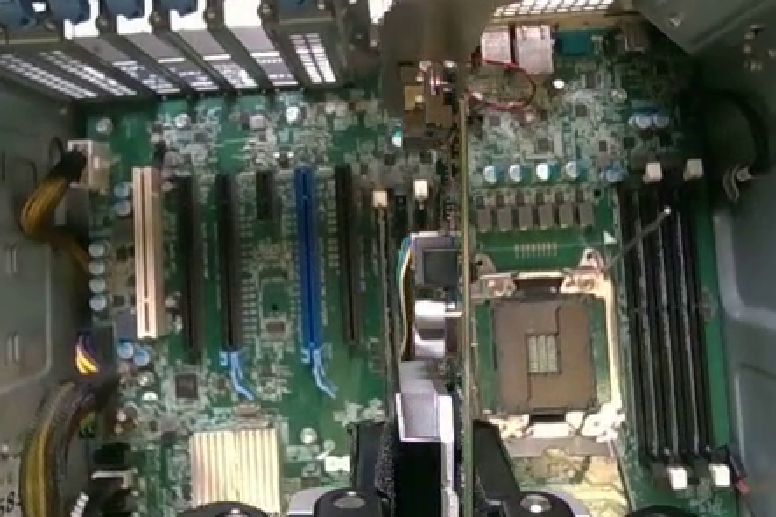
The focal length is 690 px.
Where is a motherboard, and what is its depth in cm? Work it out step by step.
Location: (251, 214)
Edge pixels: (90, 286), (714, 275)
Apparent size = √((714 - 90)² + (286 - 275)²) = 624 px
Real size ≈ 31.8 cm
Distance = focal length × real size / apparent size = 690 × 31.8 / 624 = 35.2 cm
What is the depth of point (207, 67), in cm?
31.6
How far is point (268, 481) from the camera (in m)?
0.345
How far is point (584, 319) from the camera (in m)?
0.347
